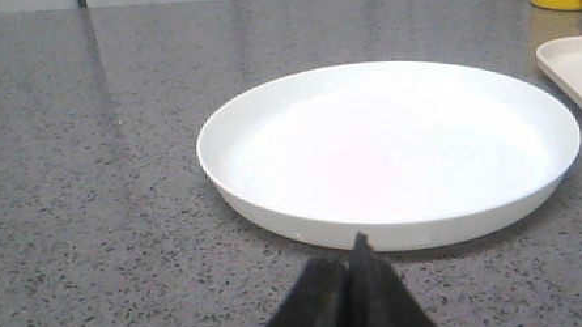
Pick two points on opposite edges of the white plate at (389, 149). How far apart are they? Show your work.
Actual size ≈ 17.1 cm
Opposite edges: (198, 156), (577, 156)
Size in pixels = 577 - 198 = 379 px
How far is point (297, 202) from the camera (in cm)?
29.2
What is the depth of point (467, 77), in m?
0.39
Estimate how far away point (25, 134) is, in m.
0.38
